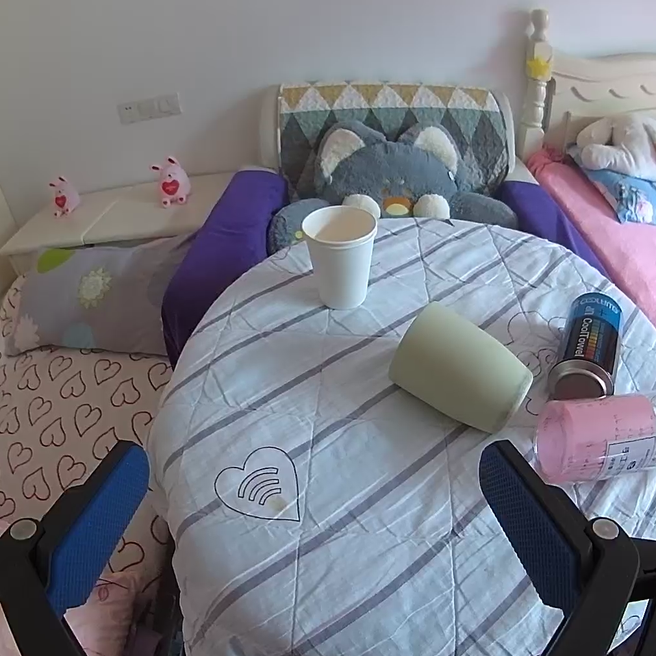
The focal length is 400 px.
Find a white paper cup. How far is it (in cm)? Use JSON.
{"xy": [336, 265], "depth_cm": 38.5}
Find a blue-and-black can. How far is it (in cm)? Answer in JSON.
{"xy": [585, 368], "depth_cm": 27.7}
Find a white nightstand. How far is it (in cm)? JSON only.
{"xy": [130, 213], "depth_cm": 123.6}
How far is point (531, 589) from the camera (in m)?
0.21
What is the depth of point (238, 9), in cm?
95.6
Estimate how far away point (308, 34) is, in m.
1.01
